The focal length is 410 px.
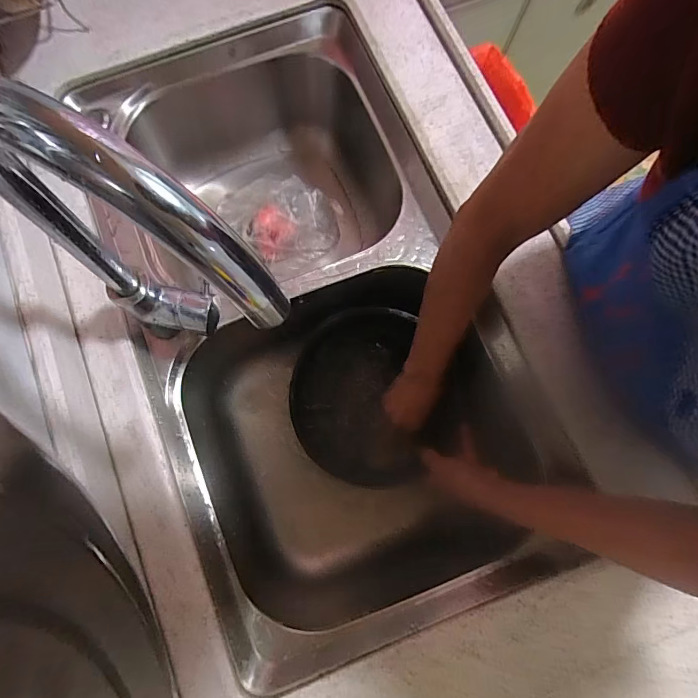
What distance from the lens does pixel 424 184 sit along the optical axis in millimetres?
574

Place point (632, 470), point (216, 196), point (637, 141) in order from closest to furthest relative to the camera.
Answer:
point (637, 141) < point (632, 470) < point (216, 196)

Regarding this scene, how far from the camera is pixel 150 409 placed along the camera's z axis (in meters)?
0.423

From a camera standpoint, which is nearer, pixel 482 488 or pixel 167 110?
pixel 482 488

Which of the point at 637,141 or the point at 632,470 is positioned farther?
the point at 632,470

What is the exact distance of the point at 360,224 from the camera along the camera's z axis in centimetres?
72.3

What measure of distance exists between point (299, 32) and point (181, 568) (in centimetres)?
70.2

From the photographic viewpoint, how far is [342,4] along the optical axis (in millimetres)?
581

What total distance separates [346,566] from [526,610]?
0.239m

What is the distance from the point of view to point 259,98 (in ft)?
2.116

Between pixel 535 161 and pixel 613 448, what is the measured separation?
0.297 metres

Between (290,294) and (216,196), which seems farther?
(216,196)

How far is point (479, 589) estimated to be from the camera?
42.4 centimetres

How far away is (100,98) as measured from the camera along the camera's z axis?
1.770ft

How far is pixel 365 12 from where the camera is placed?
57.0 cm

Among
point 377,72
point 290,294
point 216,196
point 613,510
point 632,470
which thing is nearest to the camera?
point 613,510

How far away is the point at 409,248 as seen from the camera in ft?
1.745

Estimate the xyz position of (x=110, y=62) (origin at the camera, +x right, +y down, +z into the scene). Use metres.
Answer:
(-0.316, -0.373, 0.533)

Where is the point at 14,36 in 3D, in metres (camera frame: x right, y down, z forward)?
(-0.441, -0.408, 0.523)

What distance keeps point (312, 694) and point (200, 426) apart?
318mm

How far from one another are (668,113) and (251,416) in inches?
21.76

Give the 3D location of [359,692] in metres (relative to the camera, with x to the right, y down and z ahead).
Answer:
(0.008, 0.319, 0.364)

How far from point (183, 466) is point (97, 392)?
122 mm
